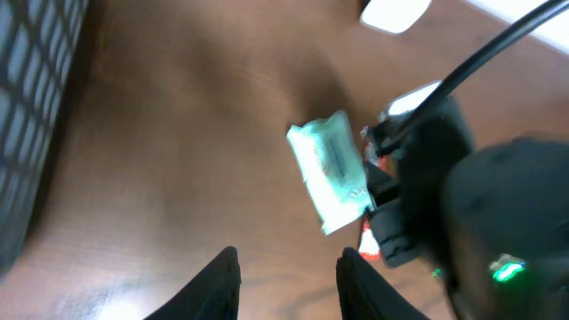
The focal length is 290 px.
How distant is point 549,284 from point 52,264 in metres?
0.335

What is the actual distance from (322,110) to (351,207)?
0.442 feet

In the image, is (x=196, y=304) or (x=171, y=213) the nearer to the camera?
(x=196, y=304)

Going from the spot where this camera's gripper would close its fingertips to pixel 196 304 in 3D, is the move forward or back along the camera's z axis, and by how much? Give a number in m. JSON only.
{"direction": "back", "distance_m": 0.035}

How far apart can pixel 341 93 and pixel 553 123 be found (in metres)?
0.536

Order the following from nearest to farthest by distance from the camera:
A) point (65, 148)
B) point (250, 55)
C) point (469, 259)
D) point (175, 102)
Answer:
point (469, 259) → point (65, 148) → point (175, 102) → point (250, 55)

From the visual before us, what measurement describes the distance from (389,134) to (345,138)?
0.621 feet

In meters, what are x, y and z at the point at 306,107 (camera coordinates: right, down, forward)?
(0.026, -0.070, 0.382)

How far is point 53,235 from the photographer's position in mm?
256

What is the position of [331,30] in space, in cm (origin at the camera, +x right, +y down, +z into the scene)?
(6.5, -19.1, 42.3)

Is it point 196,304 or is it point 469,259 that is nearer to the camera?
point 196,304

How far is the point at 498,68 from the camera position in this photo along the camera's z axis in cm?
57.3

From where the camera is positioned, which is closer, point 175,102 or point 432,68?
point 175,102

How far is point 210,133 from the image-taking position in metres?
0.327

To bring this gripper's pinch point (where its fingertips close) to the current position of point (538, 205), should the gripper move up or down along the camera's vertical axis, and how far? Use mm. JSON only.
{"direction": "up", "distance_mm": 18}

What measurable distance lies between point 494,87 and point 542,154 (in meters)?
0.559

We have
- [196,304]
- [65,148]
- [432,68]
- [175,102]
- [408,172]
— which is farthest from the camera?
[432,68]

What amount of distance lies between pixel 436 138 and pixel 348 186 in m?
0.199

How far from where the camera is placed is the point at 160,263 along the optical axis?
28.4 centimetres

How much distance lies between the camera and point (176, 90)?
0.321 metres

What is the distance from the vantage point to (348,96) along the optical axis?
41.3cm

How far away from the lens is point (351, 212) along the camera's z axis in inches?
14.92

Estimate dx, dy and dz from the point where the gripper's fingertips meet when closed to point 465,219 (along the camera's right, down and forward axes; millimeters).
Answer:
(67, -12, 11)

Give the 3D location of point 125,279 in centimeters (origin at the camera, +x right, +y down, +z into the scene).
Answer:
(-15.2, 11.3, 27.1)

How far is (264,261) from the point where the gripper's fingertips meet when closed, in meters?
0.244

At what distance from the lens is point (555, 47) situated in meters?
0.681

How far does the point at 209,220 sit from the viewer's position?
0.310 m
